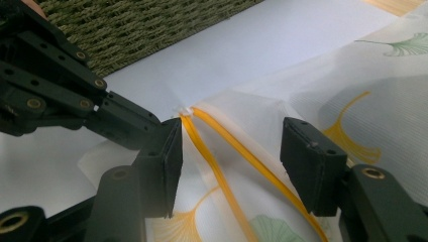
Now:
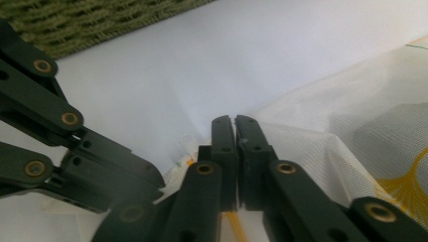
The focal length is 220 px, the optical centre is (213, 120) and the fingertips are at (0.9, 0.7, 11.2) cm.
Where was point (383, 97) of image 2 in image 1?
[330, 77]
